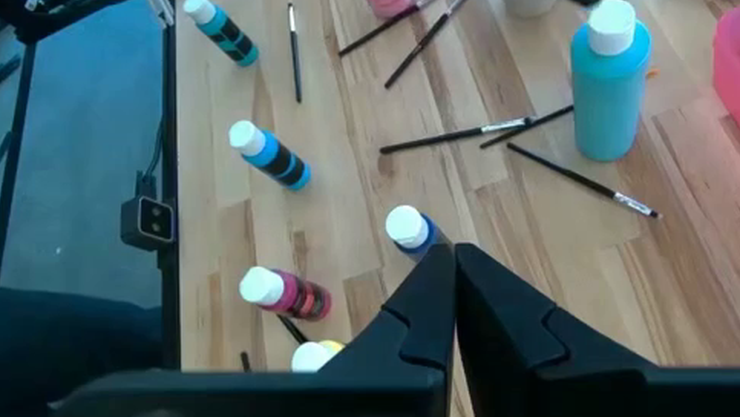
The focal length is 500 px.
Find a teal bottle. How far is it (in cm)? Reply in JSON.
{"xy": [610, 82], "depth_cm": 31.8}
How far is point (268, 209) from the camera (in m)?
0.524
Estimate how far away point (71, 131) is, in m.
1.977
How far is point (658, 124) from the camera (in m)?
0.430
